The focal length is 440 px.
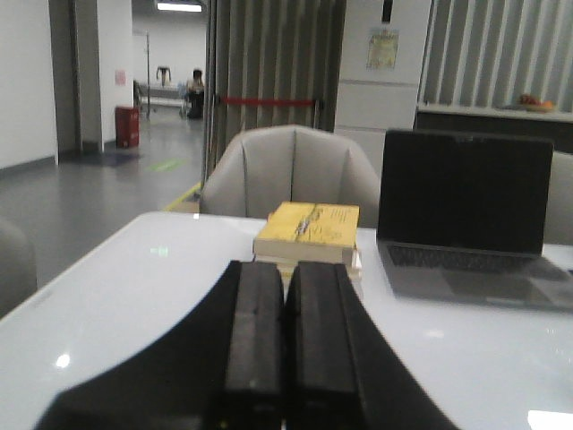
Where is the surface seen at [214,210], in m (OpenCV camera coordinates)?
(-0.179, 0.039, 1.079)

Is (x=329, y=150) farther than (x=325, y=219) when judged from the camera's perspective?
Yes

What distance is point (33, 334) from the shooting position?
1.573ft

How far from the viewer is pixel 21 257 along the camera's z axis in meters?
0.725

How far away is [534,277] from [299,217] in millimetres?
384

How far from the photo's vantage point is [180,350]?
77mm

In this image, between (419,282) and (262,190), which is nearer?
(419,282)

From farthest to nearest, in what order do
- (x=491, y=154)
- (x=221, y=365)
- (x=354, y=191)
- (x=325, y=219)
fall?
(x=354, y=191)
(x=491, y=154)
(x=325, y=219)
(x=221, y=365)

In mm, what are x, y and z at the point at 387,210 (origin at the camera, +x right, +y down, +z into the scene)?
(186, 30, 819)

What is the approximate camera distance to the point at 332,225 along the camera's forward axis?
27.68 inches

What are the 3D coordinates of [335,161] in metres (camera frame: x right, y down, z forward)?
(0.128, -0.089, 1.164)

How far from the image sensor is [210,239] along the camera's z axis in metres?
0.798

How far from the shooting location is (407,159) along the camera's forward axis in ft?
2.654

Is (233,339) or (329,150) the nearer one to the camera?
(233,339)

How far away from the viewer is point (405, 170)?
811 millimetres

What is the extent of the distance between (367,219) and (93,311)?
0.711m

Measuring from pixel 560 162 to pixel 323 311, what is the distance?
120.7cm

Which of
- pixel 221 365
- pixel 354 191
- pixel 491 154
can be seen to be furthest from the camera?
pixel 354 191

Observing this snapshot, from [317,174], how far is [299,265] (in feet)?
3.477

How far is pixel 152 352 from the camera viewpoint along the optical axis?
0.076 meters

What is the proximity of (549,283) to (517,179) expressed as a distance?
20.4 centimetres

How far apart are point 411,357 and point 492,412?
95 millimetres

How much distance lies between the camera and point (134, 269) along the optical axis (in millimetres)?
656
